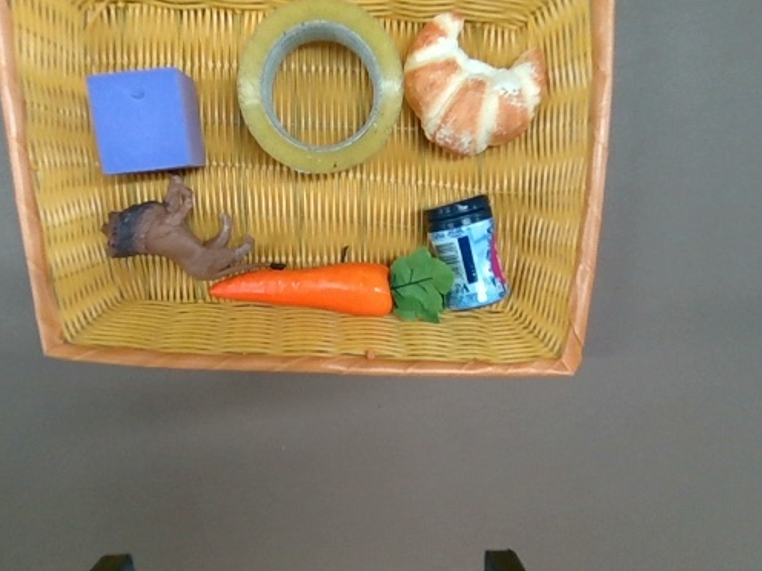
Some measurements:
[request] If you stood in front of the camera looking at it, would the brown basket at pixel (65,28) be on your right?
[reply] yes
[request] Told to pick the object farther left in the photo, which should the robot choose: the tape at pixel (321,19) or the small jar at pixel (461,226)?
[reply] the tape
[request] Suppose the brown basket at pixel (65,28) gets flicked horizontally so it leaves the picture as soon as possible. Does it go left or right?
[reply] left
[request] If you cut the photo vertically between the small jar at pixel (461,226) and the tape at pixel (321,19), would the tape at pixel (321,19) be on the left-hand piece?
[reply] yes
